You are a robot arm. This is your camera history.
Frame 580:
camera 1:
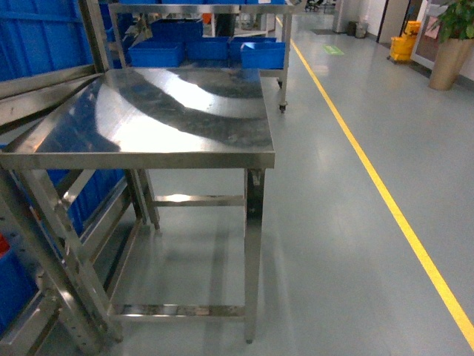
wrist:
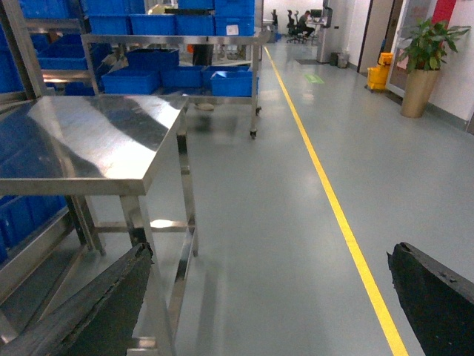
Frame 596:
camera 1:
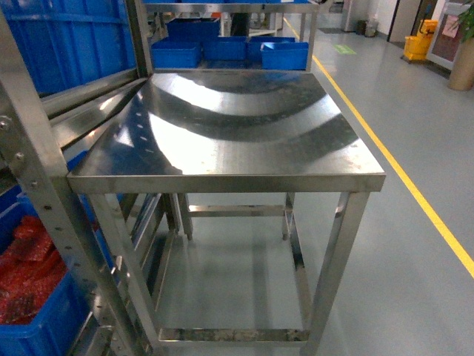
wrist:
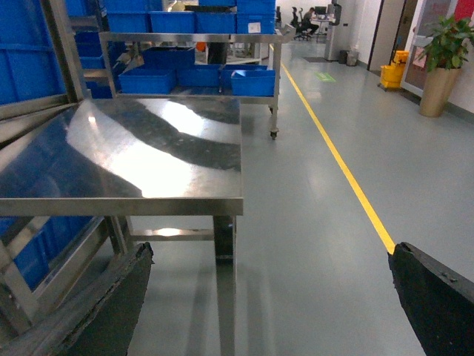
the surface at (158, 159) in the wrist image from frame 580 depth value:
680 mm
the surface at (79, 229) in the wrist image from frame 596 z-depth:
1240 mm
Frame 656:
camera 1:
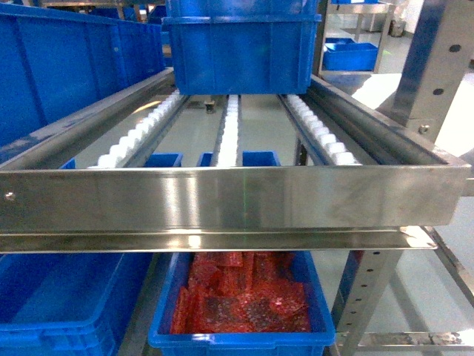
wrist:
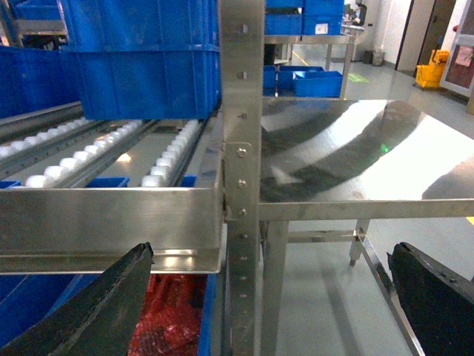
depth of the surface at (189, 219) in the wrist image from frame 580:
1370 mm
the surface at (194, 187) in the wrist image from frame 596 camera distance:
536 mm
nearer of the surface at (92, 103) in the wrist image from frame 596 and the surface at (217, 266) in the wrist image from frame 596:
the surface at (217, 266) in the wrist image from frame 596
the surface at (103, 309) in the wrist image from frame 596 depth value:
71 mm
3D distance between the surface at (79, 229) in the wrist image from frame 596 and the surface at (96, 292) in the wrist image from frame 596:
1340 mm
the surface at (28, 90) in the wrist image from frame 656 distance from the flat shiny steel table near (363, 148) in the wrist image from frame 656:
825 mm
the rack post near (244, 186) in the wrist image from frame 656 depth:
419 mm
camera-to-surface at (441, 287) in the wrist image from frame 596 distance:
78 mm
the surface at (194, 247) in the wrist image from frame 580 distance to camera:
1491 mm
